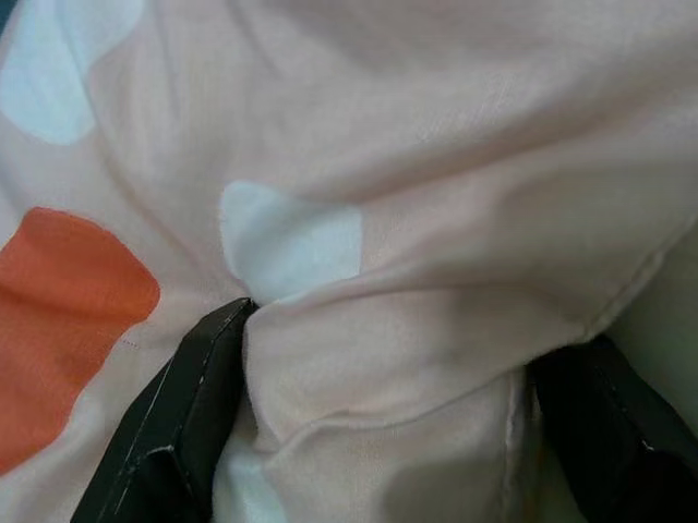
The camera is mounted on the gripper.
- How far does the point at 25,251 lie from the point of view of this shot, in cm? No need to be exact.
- 11 cm
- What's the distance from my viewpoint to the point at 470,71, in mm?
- 69 mm
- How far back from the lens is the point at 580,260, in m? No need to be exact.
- 0.07 m
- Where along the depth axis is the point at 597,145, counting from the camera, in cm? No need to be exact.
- 7 cm
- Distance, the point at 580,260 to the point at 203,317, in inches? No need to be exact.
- 3 in
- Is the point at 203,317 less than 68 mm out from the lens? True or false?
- False
